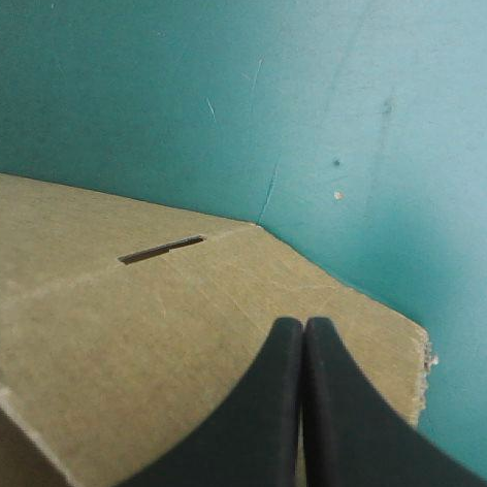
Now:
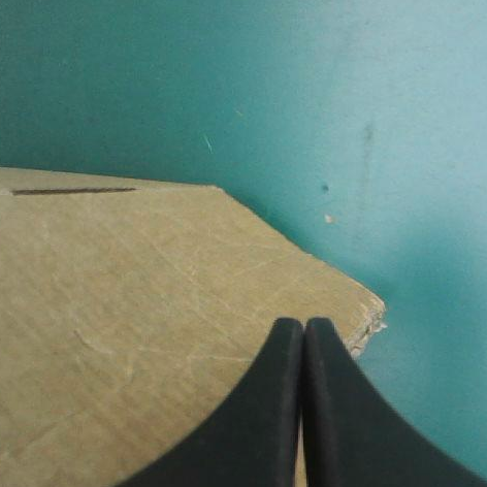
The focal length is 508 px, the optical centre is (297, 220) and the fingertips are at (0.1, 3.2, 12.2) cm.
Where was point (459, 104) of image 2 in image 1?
out of view
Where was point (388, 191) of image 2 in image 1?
[404, 170]
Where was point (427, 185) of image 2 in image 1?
[446, 165]
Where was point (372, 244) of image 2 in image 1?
[382, 224]
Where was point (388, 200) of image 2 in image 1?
[403, 179]
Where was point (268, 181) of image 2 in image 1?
[277, 154]
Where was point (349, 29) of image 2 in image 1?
out of view
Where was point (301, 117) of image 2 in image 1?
[317, 86]
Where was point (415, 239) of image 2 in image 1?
[427, 223]
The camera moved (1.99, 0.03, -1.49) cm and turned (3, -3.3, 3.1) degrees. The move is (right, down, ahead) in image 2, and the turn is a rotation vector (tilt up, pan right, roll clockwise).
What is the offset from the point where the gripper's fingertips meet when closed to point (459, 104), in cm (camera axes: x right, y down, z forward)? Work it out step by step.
Match in image 1: out of view, so can't triangulate
Depth by eye ≈ 26.2 cm
Right of the camera = (x - centre x) · depth / focal length = (459 - 297) · 26.2 / 508 = 8.4 cm
Down from the camera = (y - centre y) · depth / focal length = (104 - 220) · 26.2 / 508 = -6.0 cm
Offset = (right, down, depth) - fingertips = (8.4, -6.0, 26.2) - (0.1, 3.2, 12.2) = (8.3, -9.2, 14.0) cm
Is that point where the fingertips would close? no
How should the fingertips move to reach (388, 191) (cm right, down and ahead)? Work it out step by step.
Match in image 1: (404, 170)
Lens distortion: small
With the camera's turn undone = (404, 170) rotated by (-3, 3.3, -3.1) degrees = (432, 190)
Disparity in x = 432 - 388 = 44 px
Pixels from centre = 432 - 297 = 135 px
Depth = (focal length · move right - pixels from centre · move ahead) / disparity = (508 · 1.99 - 135 · (-1.49)) / 44 = (1010.92 - (-201.15)) / 44 = 1212.07 / 44 = 27.5 cm
Right of the camera = (x - centre x) · depth / focal length = (388 - 297) · 27.5 / 508 = 4.9 cm
Down from the camera = (y - centre y) · depth / focal length = (191 - 220) · 27.5 / 508 = -1.6 cm
Offset = (right, down, depth) - fingertips = (4.9, -1.6, 27.5) - (0.1, 3.2, 12.2) = (4.8, -4.8, 15.3) cm
Is that point where the fingertips would close? no
